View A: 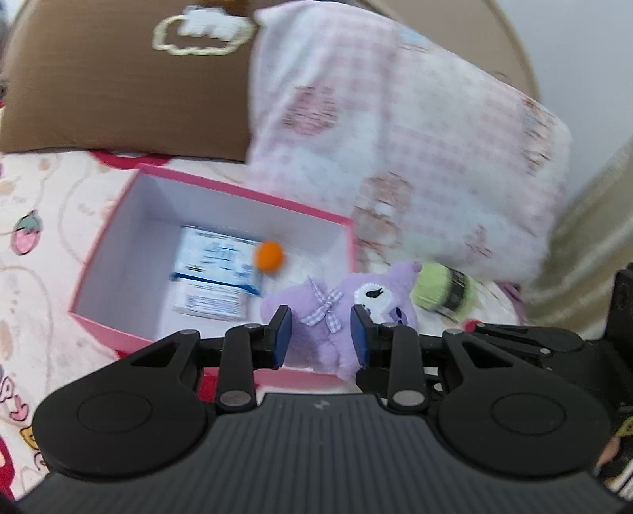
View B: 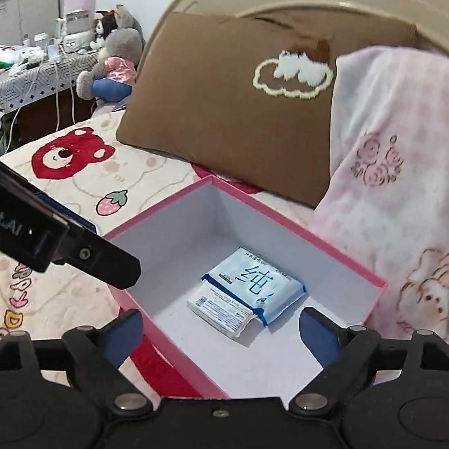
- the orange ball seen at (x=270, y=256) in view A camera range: 37.9 cm
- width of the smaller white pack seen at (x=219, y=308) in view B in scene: 4.4 cm
